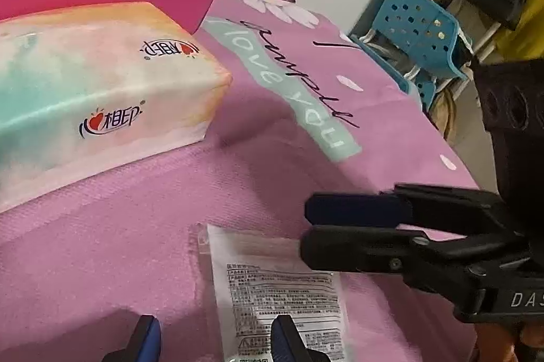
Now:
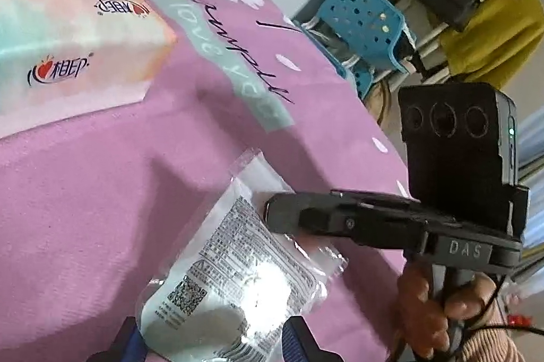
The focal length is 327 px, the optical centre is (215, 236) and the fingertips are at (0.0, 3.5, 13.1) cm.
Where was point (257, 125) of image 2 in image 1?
[322, 156]
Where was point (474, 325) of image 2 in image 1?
out of view
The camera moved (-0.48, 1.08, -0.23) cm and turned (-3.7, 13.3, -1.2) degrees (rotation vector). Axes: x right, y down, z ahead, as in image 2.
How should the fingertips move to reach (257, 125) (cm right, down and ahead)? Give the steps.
Match in image 1: (322, 156)
Lens distortion: small
With the camera's turn undone = (322, 156) rotated by (3.7, -13.3, 1.2) degrees = (245, 139)
Disparity in y = 139 − 125 = 14 px
Pixels from centre = 139 − 236 = -97 px
Depth = (focal length × move down − pixels from centre × move ahead) ÷ disparity = (327 × 1.08 − (-97) × (-0.23)) ÷ 14 = (353.16 − 22.31) ÷ 14 = 330.85 ÷ 14 = 23.6 cm
Right of the camera ≈ 3.2 cm
Down from the camera ≈ -8.4 cm
Offset = (right, down, depth) − fingertips = (3.2, -8.4, 23.6) − (0.0, 3.5, 13.1) = (3.2, -11.9, 10.5) cm
Would closing now pinch that exact spot? no
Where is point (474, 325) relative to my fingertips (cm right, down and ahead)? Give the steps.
Match in image 1: out of view, so can't triangulate
Estimated depth ≈ 18.8 cm
Right of the camera ≈ 20.1 cm
Down from the camera ≈ 6.9 cm
Offset = (right, down, depth) − fingertips = (20.1, 6.9, 18.8) − (0.0, 3.5, 13.1) = (20.1, 3.4, 5.7) cm
Would closing now pinch that exact spot? no
